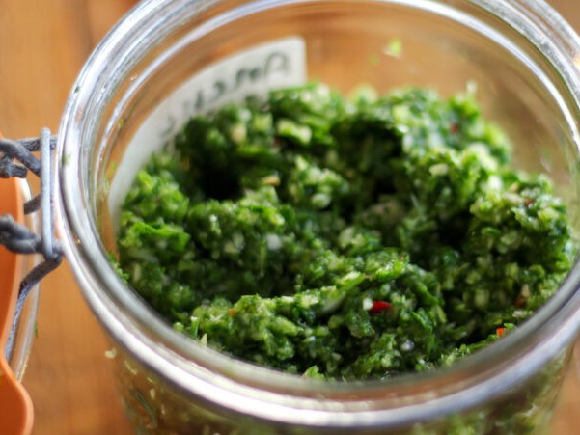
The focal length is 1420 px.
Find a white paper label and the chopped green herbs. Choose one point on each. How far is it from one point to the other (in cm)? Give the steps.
White paper label: at (207, 98), depth ~ 26.2 cm
Chopped green herbs: at (342, 231), depth ~ 25.1 cm
Difference across the image ~ 3.5 cm
Depth difference = 26.2 - 25.1 = 1.1 cm
Straight-line distance = sqrt(difference across the image**2 + depth difference**2) = sqrt(3.5**2 + 1.1**2) = 3.7 cm
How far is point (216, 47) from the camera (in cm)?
27.2
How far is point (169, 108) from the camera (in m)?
0.258
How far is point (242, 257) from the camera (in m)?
0.240
